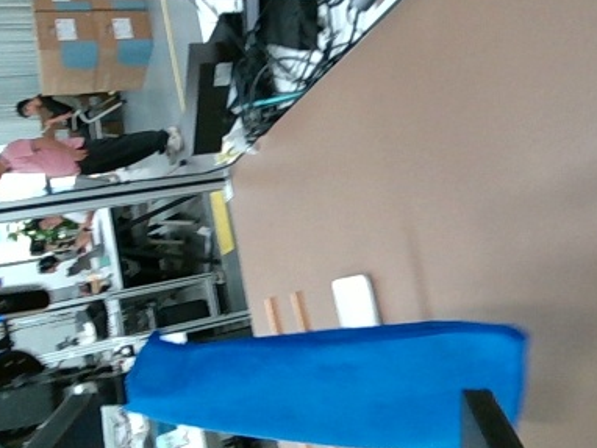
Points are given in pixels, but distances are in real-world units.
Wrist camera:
Between the point at (285, 266) and the point at (554, 242), what's the distance?
Just about 0.699 meters.
What is the Euclidean distance between the point at (539, 203) and the point at (550, 181)?
Somewhere around 0.026 meters.
Give me the range from the camera to the point at (307, 231).
Around 1.081 meters.
which one closer to camera, the point at (199, 180) or the point at (285, 266)?
It looks like the point at (285, 266) is nearer.
What's the range from the camera to the point at (539, 203)?
0.567 meters, roughly.
